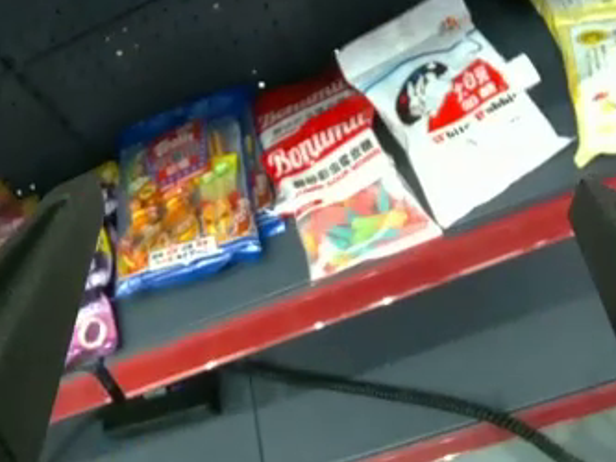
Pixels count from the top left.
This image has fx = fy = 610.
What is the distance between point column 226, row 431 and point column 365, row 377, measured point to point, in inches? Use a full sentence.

The vector from point column 226, row 431 to point column 365, row 377 has a length of 9.1 inches.

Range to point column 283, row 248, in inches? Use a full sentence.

In this image, the depth of point column 283, row 248 is roughly 23.2 inches.

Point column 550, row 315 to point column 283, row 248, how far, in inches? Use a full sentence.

Point column 550, row 315 and point column 283, row 248 are 18.4 inches apart.

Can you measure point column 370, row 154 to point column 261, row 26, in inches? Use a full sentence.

Point column 370, row 154 and point column 261, row 26 are 8.5 inches apart.

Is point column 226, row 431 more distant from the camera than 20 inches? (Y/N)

Y

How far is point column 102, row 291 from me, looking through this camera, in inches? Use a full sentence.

The z-distance from the camera to point column 102, row 291 is 24.9 inches.

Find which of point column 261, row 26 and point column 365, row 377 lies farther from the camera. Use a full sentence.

Ranking point column 261, row 26 and point column 365, row 377 by depth, the farther comes out as point column 365, row 377.

